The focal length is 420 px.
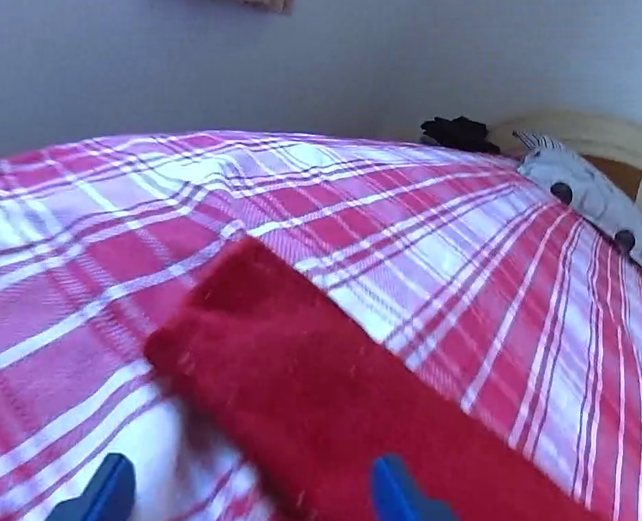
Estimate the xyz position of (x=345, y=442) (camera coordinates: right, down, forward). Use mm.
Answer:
(10, 66, 143)

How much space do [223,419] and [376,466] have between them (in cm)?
5.1

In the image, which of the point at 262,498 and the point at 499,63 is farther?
the point at 499,63

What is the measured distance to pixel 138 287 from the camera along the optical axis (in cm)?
16.2

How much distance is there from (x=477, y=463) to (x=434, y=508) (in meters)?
0.102

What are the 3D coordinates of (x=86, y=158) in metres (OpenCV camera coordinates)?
(-0.146, -0.074, 0.236)

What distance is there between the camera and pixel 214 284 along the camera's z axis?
0.158m

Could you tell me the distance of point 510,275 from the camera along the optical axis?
0.379m

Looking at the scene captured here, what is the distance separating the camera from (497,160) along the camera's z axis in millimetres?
1045

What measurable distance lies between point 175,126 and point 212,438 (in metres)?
1.167

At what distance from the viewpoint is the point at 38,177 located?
0.200 metres

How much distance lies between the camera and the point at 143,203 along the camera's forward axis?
0.695 ft

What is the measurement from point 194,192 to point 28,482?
0.183 meters

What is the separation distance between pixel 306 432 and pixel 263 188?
0.187 meters

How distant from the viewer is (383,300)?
0.774 feet

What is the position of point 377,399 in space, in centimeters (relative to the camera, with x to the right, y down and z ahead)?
(2.4, 5.6, 16.5)

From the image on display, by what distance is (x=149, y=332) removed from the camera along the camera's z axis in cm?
14.5

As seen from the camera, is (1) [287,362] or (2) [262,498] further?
(1) [287,362]

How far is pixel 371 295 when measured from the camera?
0.767 feet

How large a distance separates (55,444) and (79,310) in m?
0.058

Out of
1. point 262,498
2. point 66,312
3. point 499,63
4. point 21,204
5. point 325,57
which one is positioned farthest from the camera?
point 499,63

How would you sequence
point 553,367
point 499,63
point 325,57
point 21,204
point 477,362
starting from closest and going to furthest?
point 21,204 → point 477,362 → point 553,367 → point 325,57 → point 499,63

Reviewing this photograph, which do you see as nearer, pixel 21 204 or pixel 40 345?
pixel 40 345
